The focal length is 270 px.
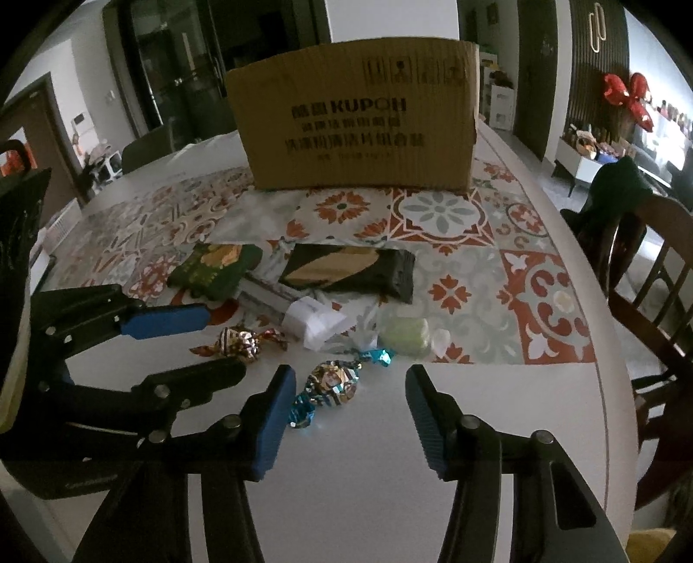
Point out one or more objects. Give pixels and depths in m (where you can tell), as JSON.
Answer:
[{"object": "pale green wrapped sweet", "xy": [405, 334], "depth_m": 0.140}, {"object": "wooden chair", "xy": [650, 282]}, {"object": "red-and-gold wrapper", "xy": [238, 342], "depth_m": 0.140}, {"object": "green snack packet", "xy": [212, 269], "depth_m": 0.178}, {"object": "patterned mat", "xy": [438, 217], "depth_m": 0.215}, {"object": "black packet", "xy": [351, 271], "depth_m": 0.171}]

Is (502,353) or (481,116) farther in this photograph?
(481,116)

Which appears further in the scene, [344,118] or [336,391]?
[344,118]

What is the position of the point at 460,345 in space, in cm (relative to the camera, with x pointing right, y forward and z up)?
(6.2, 14.1, -2.7)

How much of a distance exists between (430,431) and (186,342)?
0.169 meters

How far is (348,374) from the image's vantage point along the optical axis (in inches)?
4.96

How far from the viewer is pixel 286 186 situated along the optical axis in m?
0.268

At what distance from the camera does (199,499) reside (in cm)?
9.7

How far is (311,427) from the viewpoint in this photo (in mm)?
124

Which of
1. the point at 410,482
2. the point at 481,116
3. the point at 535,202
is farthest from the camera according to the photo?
the point at 481,116

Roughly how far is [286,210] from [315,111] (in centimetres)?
10.2

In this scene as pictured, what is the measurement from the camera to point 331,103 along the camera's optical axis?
184mm

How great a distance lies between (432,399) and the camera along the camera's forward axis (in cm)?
8.9

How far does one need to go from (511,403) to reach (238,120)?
318 mm

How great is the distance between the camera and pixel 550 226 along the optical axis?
196mm

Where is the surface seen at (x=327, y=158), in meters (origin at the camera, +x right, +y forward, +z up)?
(-0.022, 0.232, 0.134)

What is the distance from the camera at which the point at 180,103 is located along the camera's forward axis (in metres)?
1.159

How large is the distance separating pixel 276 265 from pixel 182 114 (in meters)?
1.956
